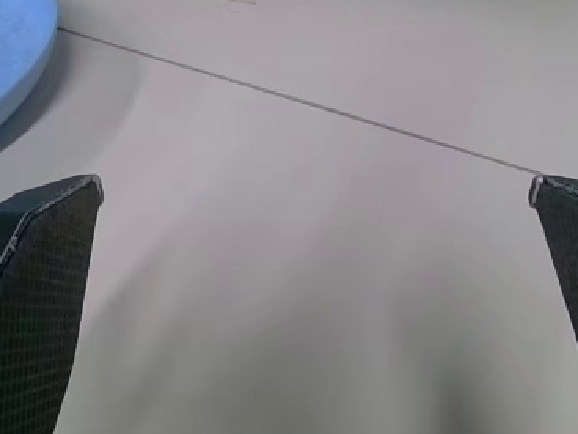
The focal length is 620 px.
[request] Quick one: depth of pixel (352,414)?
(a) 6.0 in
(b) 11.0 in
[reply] (a) 6.0 in
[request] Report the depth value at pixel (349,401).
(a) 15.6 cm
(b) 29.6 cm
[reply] (a) 15.6 cm
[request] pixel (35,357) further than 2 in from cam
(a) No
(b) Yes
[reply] (b) Yes
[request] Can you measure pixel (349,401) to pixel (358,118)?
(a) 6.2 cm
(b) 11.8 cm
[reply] (b) 11.8 cm
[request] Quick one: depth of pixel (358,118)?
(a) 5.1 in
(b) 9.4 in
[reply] (b) 9.4 in
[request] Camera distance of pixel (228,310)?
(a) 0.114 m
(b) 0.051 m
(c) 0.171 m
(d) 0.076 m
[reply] (c) 0.171 m
